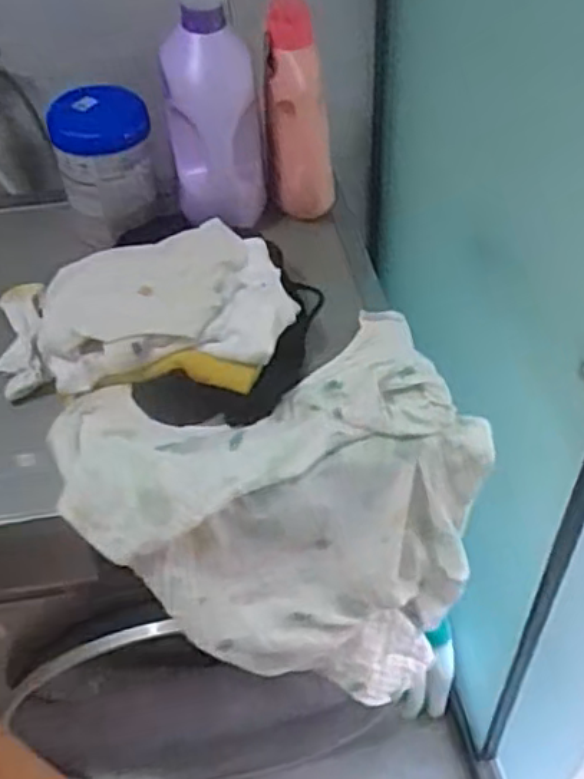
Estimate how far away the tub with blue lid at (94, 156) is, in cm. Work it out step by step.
Edges: (68, 90), (112, 245)
Actual size ≈ 23.1 cm
Size in the image = √((112 − 68)² + (245 − 90)²) = 161 px
Focal length ≈ 800 px
Depth = focal length × actual size / size in the image = 800 × 23.1 / 161 = 114.8 cm
